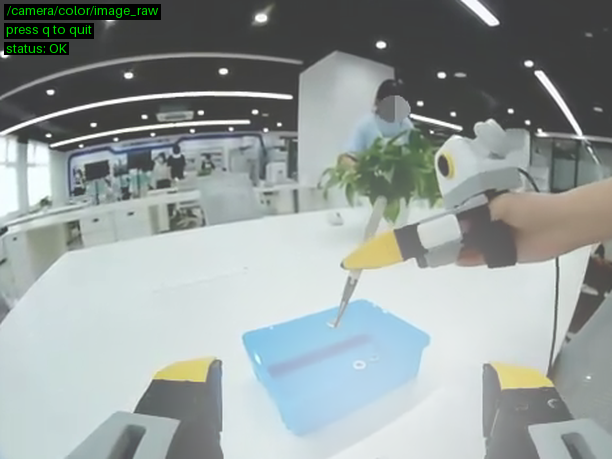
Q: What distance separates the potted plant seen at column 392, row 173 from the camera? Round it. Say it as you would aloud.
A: Twenty-eight inches.
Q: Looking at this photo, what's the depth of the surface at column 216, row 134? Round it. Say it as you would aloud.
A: One hundred ninety-nine inches.
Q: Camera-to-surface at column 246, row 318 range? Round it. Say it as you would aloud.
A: Sixteen inches.
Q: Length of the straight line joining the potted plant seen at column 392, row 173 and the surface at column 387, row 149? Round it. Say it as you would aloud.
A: Four inches.
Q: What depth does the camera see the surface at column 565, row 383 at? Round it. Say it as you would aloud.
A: Seven inches.
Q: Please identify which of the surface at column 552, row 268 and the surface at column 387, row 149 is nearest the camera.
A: The surface at column 552, row 268.
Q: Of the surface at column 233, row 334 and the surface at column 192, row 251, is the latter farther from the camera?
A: Yep.
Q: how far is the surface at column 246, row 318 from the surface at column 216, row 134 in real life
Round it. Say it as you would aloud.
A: Two hundred ten inches.
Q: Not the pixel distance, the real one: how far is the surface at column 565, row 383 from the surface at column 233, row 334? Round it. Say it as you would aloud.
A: Seventeen inches.
